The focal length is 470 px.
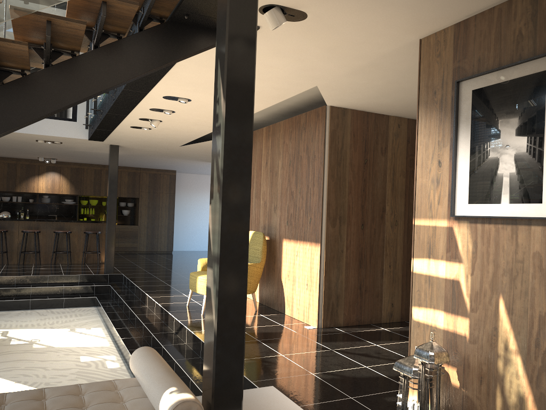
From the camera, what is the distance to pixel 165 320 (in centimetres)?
639

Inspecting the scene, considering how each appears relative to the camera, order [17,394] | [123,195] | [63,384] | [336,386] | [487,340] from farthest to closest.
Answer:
[123,195] > [63,384] > [336,386] > [487,340] > [17,394]

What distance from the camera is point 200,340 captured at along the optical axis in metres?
4.99

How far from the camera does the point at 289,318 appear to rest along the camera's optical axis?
620 cm

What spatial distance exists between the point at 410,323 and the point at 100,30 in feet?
9.58

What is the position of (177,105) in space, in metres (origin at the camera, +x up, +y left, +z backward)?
(1.35, 1.22, -6.03)

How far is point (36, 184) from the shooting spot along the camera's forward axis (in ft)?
44.8

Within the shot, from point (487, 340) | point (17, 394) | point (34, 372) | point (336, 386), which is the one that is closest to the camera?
point (17, 394)

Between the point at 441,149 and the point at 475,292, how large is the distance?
997mm

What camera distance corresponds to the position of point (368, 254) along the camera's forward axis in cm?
600

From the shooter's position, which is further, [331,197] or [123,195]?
[123,195]

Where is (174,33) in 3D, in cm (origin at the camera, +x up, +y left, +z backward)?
(125, 70, -334)

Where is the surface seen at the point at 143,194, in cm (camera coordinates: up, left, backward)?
(53, 411, -1498)

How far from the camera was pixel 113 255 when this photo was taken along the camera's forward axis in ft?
32.6

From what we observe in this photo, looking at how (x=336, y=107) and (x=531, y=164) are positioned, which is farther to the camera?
(x=336, y=107)

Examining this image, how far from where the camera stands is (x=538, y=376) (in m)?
2.60

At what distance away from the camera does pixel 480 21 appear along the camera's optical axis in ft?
9.97

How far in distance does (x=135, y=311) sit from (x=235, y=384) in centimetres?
497

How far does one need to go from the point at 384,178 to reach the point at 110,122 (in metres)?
4.24

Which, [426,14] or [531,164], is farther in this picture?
[426,14]

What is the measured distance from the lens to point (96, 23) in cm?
303

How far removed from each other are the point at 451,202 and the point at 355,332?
2.85 m

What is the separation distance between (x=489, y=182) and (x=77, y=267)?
985 cm
